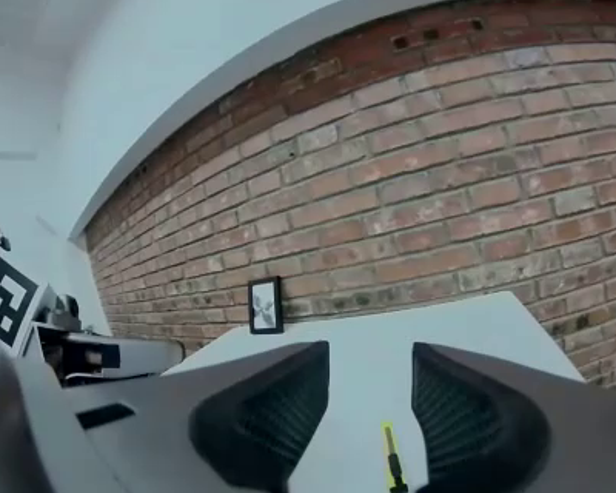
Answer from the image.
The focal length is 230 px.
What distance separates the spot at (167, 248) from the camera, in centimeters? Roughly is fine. I'd estimate 92 centimeters.
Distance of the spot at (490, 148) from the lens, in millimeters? I'd estimate 354 millimeters.
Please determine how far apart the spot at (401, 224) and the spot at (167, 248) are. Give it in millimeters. About 890 millimeters, straight-line.
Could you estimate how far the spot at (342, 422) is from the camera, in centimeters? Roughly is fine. I'd say 26 centimeters.
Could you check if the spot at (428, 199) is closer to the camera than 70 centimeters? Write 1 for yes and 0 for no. 1
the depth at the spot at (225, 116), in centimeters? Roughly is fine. Approximately 67 centimeters.
